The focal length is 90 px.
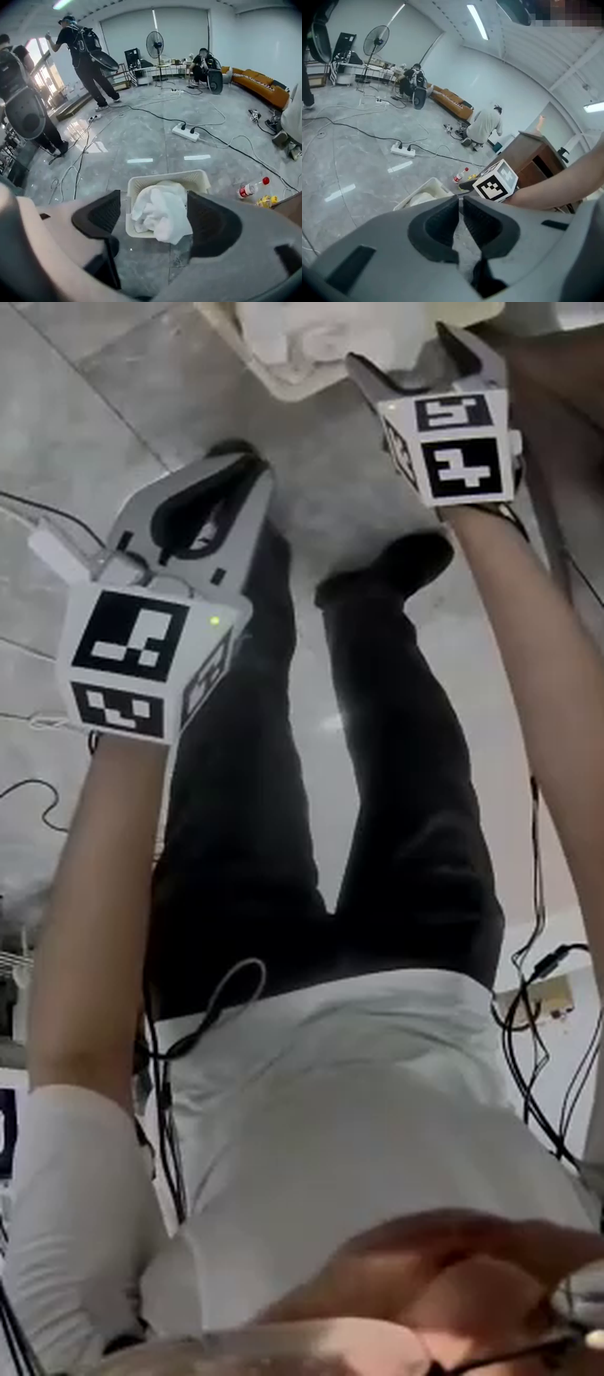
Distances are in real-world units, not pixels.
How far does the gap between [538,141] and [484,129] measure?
1189 mm

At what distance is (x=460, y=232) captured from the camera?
55.1 cm

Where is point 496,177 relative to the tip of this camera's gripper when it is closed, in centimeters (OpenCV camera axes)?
(7.0, 0.0, 5.5)

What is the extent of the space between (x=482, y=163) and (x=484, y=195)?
1.520m

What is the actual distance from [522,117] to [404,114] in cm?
332.1

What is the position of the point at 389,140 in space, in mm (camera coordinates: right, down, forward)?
(-669, -113, 829)

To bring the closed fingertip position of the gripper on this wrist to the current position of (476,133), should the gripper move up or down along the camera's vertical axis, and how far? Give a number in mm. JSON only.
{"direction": "up", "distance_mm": 357}

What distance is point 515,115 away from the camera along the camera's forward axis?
246.0cm

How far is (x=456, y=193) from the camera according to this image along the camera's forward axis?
823 millimetres

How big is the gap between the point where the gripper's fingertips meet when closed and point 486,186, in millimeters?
91

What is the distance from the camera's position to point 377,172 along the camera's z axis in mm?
559

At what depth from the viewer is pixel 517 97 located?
89.02 inches

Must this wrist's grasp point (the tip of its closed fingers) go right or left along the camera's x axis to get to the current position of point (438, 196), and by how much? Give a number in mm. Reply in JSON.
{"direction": "left", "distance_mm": 139}

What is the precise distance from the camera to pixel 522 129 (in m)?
2.450

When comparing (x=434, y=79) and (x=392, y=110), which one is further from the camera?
(x=434, y=79)

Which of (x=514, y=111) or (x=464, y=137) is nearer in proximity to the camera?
(x=464, y=137)

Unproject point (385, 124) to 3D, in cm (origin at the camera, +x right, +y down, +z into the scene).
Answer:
(-83.6, -32.1, 94.4)

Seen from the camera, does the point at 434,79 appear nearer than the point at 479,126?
No

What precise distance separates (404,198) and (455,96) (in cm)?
365.7

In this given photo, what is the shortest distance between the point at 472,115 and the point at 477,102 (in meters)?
0.544

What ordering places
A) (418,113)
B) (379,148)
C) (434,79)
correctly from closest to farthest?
1. (379,148)
2. (418,113)
3. (434,79)

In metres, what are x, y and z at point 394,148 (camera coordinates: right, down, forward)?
(-0.548, -0.025, 0.768)

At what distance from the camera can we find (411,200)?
0.494 meters

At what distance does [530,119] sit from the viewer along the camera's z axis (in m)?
2.243

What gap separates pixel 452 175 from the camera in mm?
980

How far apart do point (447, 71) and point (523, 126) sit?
3854 millimetres

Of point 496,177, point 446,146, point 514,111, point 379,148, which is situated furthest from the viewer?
point 514,111
